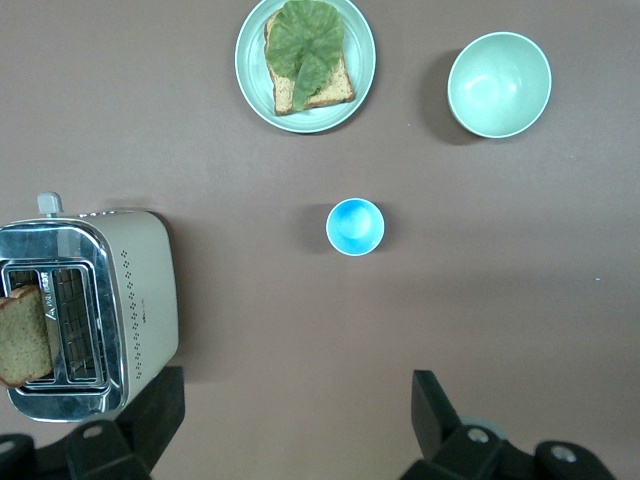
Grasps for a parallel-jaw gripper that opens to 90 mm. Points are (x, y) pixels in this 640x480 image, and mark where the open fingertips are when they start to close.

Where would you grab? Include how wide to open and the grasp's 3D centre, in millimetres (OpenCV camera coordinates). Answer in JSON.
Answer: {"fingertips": [[323, 230], [385, 234]], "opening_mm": 87, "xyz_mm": [44, -16, 548]}

